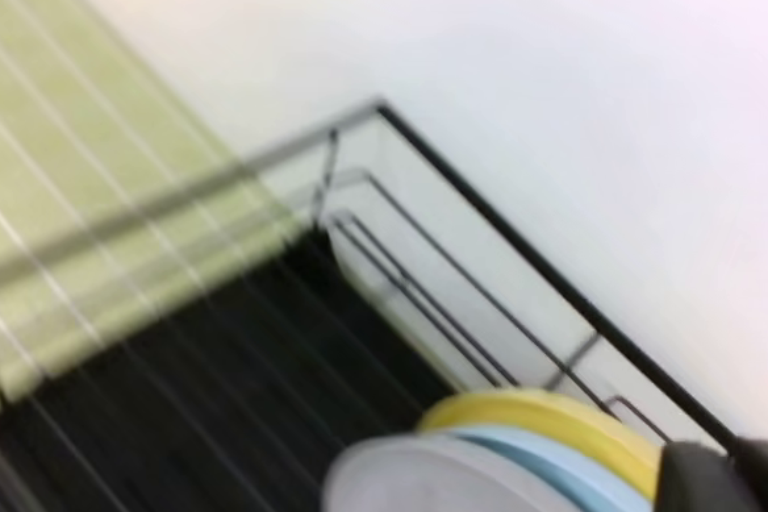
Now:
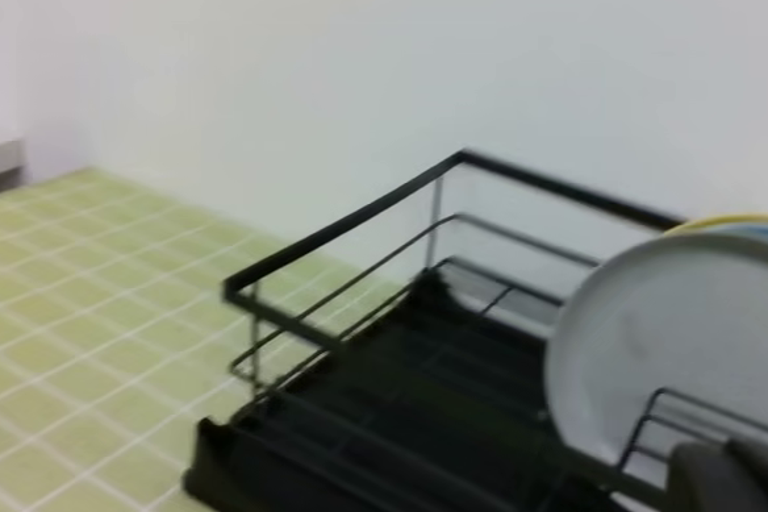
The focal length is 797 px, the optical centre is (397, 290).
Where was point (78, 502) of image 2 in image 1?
out of view
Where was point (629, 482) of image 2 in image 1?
out of view
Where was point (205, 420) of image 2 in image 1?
out of view
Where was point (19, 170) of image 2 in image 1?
out of view
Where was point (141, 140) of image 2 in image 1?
out of view
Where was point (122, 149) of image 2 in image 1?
out of view
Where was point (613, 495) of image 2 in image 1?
out of view
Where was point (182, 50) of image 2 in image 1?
out of view
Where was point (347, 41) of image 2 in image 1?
out of view
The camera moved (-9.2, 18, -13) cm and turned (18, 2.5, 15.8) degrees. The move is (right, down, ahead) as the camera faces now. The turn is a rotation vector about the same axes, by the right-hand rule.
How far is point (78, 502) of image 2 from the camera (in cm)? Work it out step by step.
Same point in image 1: out of view, so can't triangulate
Estimated depth: about 45.9 cm
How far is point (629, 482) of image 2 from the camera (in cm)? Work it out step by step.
Same point in image 1: out of view, so can't triangulate
Estimated depth: about 35.3 cm
